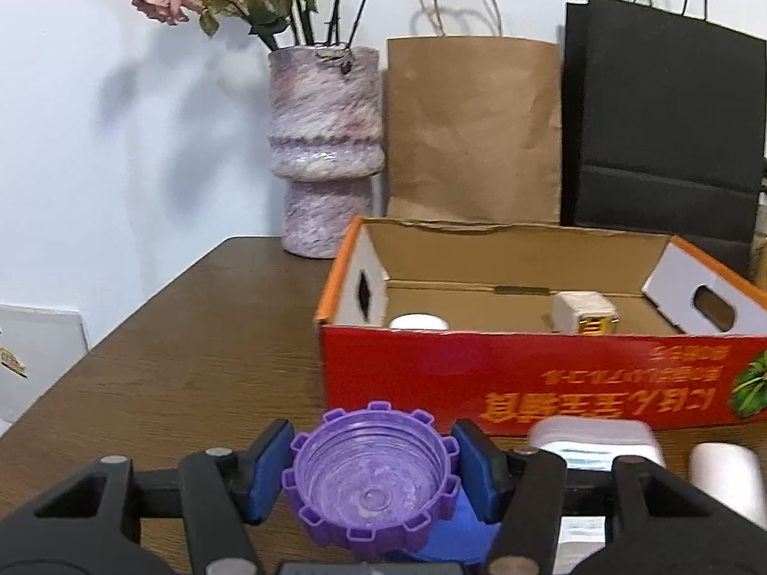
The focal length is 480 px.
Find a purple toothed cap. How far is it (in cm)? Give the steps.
Pixel: (368, 485)
Opposite edges: (287, 497), (455, 465)
Span in the image = sqrt((455 - 287)^2 + (497 - 465)^2) = 171 px
Actual span: about 4.7 cm
Distance = focal length * actual span / span in the image = 480 * 4.7 / 171 = 13.2 cm
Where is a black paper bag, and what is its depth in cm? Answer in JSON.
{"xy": [662, 94], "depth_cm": 42.8}
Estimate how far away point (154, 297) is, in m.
0.453
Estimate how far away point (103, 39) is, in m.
0.572
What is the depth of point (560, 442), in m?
0.198
